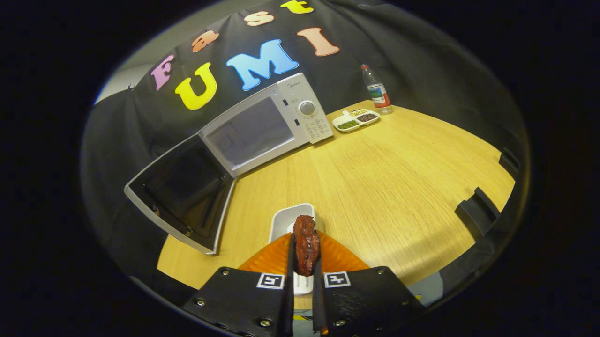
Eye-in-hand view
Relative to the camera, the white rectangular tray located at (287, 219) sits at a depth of 23.1 centimeters.
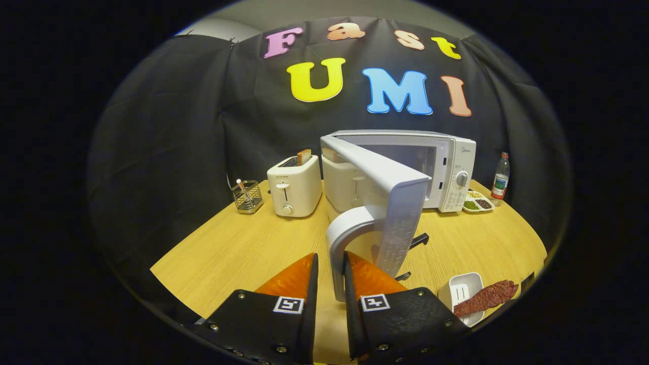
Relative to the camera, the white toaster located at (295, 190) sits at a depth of 44.3 centimeters.
